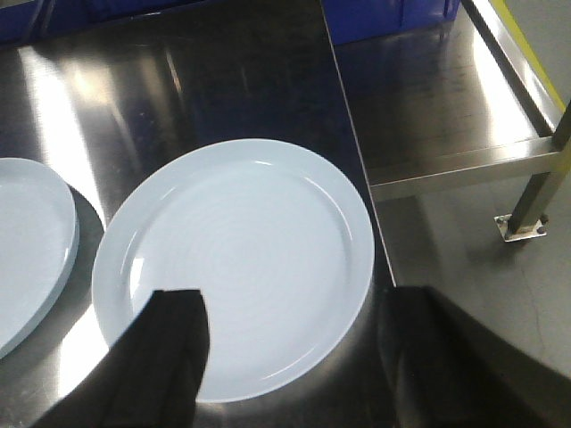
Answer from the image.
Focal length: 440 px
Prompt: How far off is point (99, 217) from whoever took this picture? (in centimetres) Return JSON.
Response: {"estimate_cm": 34.6}

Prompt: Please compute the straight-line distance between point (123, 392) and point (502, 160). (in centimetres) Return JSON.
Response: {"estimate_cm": 83.6}

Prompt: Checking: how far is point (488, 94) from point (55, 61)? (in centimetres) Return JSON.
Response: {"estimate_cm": 79.0}

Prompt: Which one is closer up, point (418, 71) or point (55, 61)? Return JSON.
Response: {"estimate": "point (55, 61)"}

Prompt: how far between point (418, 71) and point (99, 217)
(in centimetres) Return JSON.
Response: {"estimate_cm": 83.9}

